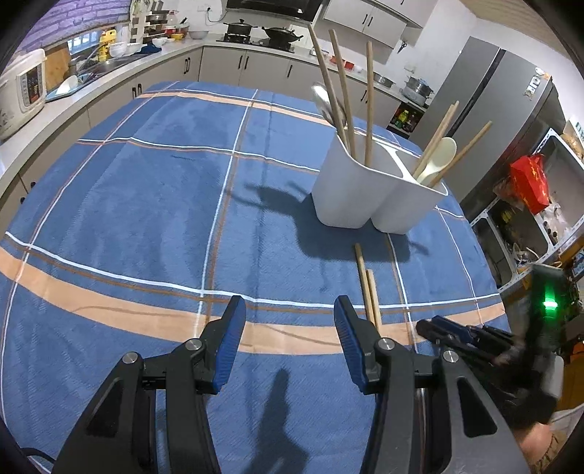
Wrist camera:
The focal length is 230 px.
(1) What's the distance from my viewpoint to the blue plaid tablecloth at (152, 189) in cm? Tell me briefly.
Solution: Looks like 21.2 cm.
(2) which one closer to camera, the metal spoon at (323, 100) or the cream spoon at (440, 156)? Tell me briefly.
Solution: Should be the metal spoon.
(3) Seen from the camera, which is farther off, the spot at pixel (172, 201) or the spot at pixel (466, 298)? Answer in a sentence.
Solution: The spot at pixel (466, 298) is further away.
